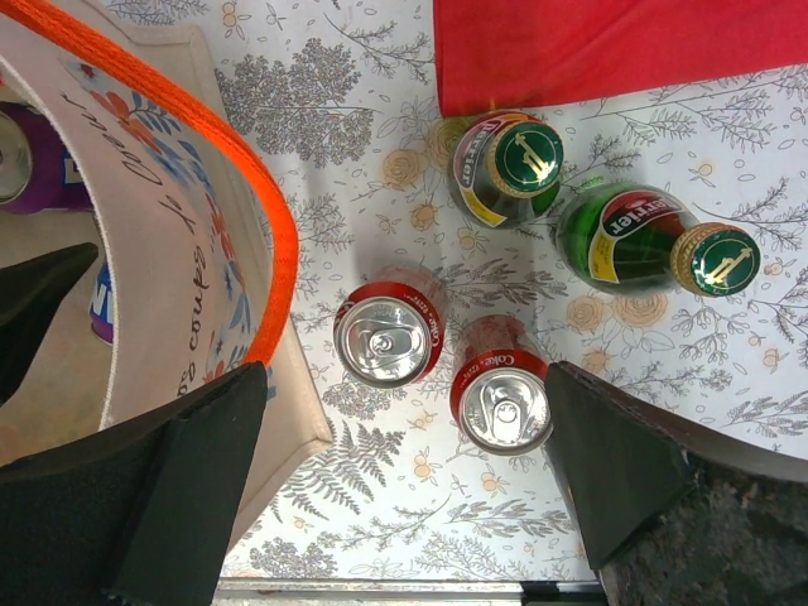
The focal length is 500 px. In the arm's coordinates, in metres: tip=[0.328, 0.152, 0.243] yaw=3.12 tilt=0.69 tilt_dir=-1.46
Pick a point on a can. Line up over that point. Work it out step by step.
Can: at (392, 321)
Going straight down, the gripper lands at: (439, 286)
Offset right in the image ~ -0.023 m
Offset up in the image ~ -0.011 m
Image right, in the arm's axes = (cos(yaw), sin(yaw)) = (cos(3.12), sin(3.12)) = (-1.000, 0.022)
Image up, in the arm's axes = (-sin(yaw), cos(yaw)) = (-0.022, -1.000)
Move = offset right * image right + offset up * image up = -0.023 * (-1.000, 0.022) + (-0.011) * (-0.022, -1.000) = (0.023, 0.010) m
Target = tip + move = (0.328, 0.152) + (0.023, 0.010) = (0.351, 0.162) m
Length of the move = sqrt(0.023**2 + 0.010**2) = 0.025 m
Lined up before the move (within 0.02 m)? 0.025 >= 0.02, so no
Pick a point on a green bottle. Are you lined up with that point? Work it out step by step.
Green bottle: at (626, 236)
Going straight down, the gripper lands at: (439, 286)
Offset right in the image ~ 0.094 m
Offset up in the image ~ 0.036 m
Image right, in the arm's axes = (cos(yaw), sin(yaw)) = (cos(3.12), sin(3.12)) = (-1.000, 0.022)
Image up, in the arm's axes = (-sin(yaw), cos(yaw)) = (-0.022, -1.000)
Move = offset right * image right + offset up * image up = 0.094 * (-1.000, 0.022) + 0.036 * (-0.022, -1.000) = (-0.095, -0.034) m
Target = tip + move = (0.328, 0.152) + (-0.095, -0.034) = (0.233, 0.118) m
Length of the move = sqrt((-0.095)**2 + (-0.034)**2) = 0.101 m
Lined up (within 0.02 m)? 0.101 >= 0.02, so no
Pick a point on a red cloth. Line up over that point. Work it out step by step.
Red cloth: at (509, 53)
Going straight down, the gripper lands at: (439, 286)
Offset right in the image ~ 0.044 m
Offset up in the image ~ 0.154 m
Image right, in the arm's axes = (cos(yaw), sin(yaw)) = (cos(3.12), sin(3.12)) = (-1.000, 0.022)
Image up, in the arm's axes = (-sin(yaw), cos(yaw)) = (-0.022, -1.000)
Move = offset right * image right + offset up * image up = 0.044 * (-1.000, 0.022) + 0.154 * (-0.022, -1.000) = (-0.047, -0.153) m
Target = tip + move = (0.328, 0.152) + (-0.047, -0.153) = (0.281, -0.001) m
Length of the move = sqrt((-0.047)**2 + (-0.153)**2) = 0.160 m
Lined up before the move (within 0.02 m)? 0.160 >= 0.02, so no
